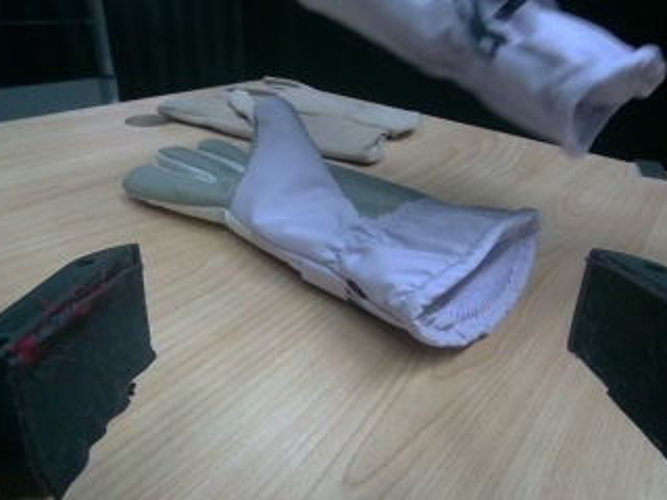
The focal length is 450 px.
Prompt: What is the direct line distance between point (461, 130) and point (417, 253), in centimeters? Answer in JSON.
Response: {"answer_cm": 34.0}

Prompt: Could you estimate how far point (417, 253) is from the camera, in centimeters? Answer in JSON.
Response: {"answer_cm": 19.7}

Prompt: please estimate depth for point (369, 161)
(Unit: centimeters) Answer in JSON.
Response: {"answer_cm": 38.1}

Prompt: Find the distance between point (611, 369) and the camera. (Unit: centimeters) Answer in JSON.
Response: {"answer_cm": 8.4}

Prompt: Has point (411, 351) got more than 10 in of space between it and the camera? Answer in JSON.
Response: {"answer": false}

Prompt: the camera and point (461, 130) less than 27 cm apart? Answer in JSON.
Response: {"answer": false}

